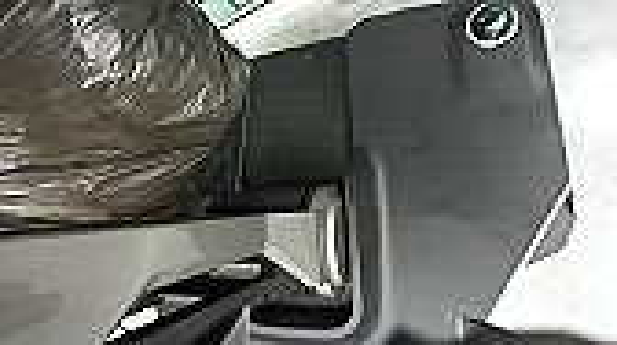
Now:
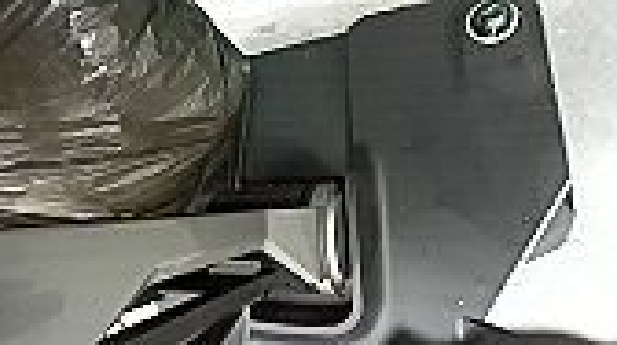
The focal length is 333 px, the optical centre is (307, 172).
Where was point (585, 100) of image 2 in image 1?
hidden
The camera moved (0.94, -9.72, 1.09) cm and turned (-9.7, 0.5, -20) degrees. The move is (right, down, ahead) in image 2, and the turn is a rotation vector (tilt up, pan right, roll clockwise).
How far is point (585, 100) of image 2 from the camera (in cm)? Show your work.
Same point in image 1: hidden, so can't triangulate
Depth ≈ 55.1 cm
